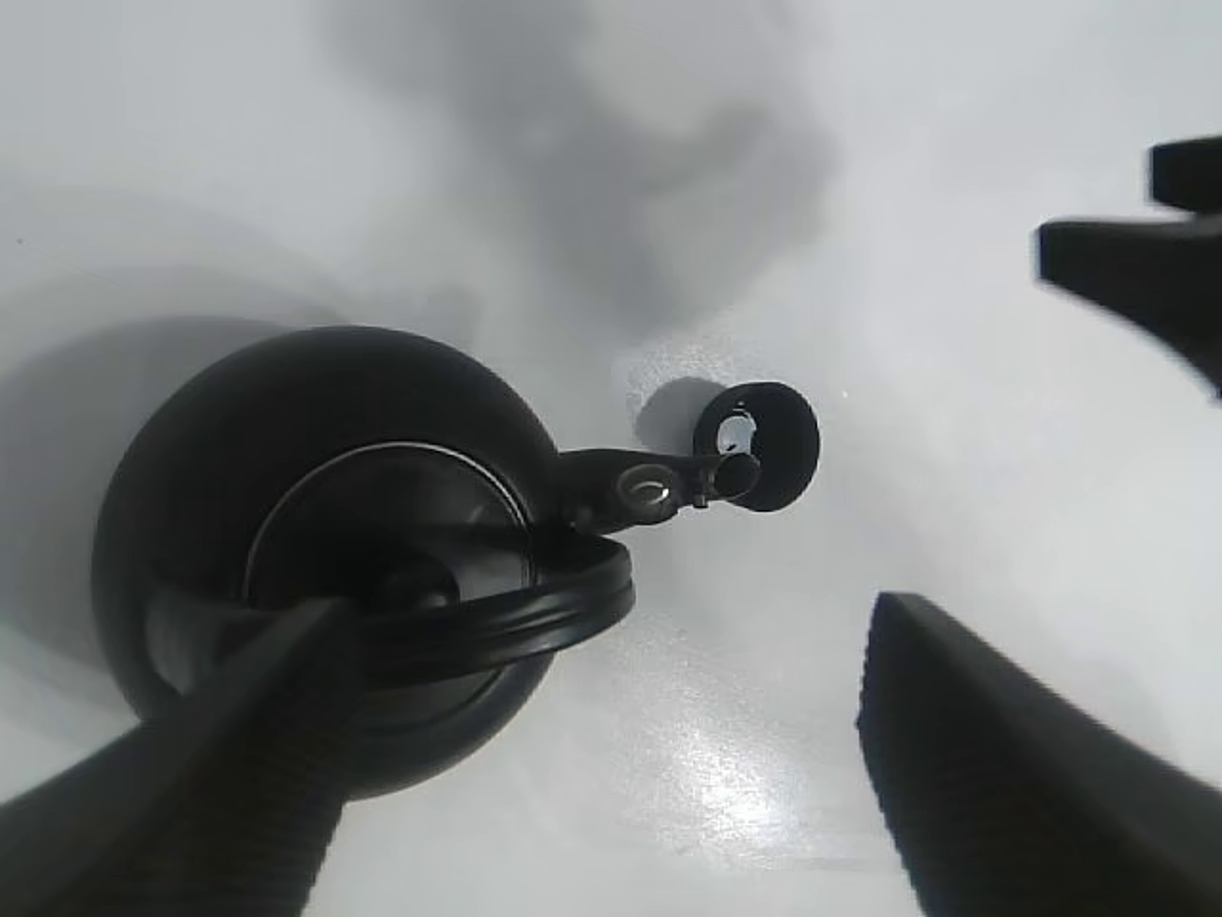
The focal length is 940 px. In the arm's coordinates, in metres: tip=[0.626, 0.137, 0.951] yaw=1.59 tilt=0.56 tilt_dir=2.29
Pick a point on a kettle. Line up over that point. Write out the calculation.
Kettle: at (363, 467)
Spot straight below the gripper: (376, 536)
Offset right in the image ≈ -0.003 m
Offset up in the image ≈ 0.016 m
Image right, in the arm's axes = (cos(yaw), sin(yaw)) = (cos(1.59), sin(1.59)) = (-0.019, 1.000)
Image up, in the arm's axes = (-sin(yaw), cos(yaw)) = (-1.000, -0.019)
Move = offset right * image right + offset up * image up = -0.003 * (-0.019, 1.000) + 0.016 * (-1.000, -0.019) = (-0.016, -0.003) m
New position = tip + move = (0.626, 0.137) + (-0.016, -0.003) = (0.610, 0.134) m
Length of the move = sqrt((-0.016)^2 + (-0.003)^2) = 0.016 m
Lined up before the move (within 0.02 m)? 0.016 < 0.02, so yes
